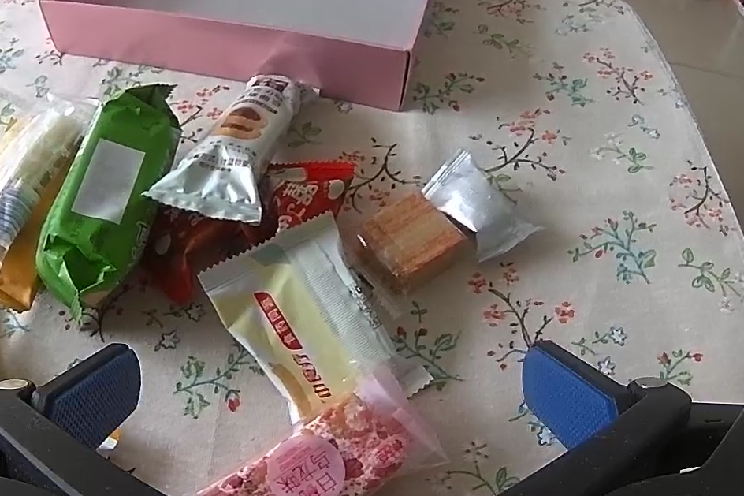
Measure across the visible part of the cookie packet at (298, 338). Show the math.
Actual size ~ 5.0 cm
Endpoints: (258, 363), (365, 298)
Size in pixels = sqrt((365 - 258)**2 + (363 - 298)**2) = 125 px
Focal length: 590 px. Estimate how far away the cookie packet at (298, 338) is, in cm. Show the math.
Depth = focal length * actual size / size in pixels = 590 * 5.0 / 125 = 23.6 cm
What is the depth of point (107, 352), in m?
0.116
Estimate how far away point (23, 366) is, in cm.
23.8
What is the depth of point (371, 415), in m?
0.203
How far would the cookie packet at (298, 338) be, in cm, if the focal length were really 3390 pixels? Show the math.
Depth = focal length * actual size / size in pixels = 3390 * 5.0 / 125 = 135.6 cm
